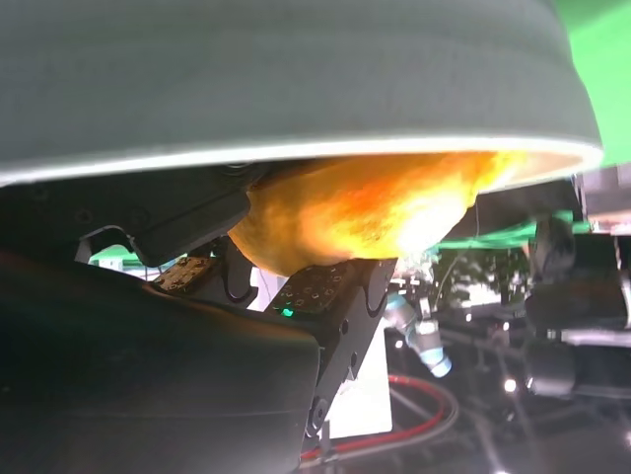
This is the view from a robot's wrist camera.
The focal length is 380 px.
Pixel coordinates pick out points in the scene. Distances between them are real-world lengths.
**Question:** Can you estimate how far pixel (339,411) is from pixel (346,454)? Round it.
**Answer:** 9 feet

**Question:** What's the depth to pixel (339,411)? Round it.
**Answer:** 7 feet

**Question:** Give me the range from the camera to pixel (518,447). Round it.
**Answer:** 13 feet

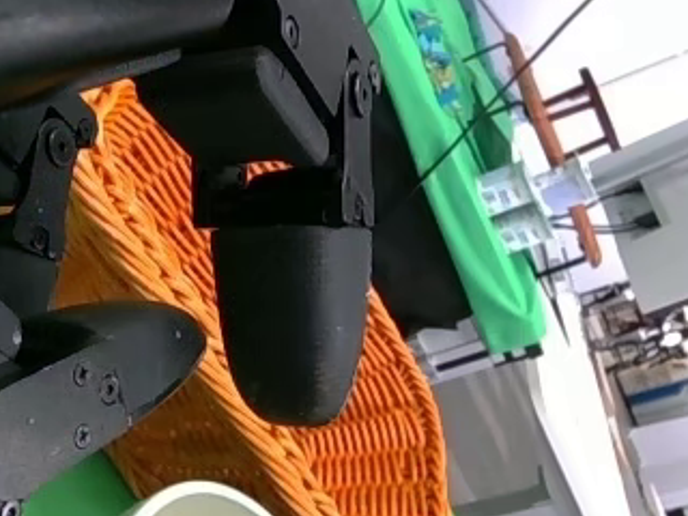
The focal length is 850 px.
**Question:** Can you estimate how far pixel (416,338) is from pixel (233,44)? Round it.
**Answer:** 3 feet

**Question:** Give me the range from the camera to pixel (416,338). Round it.
**Answer:** 4 feet

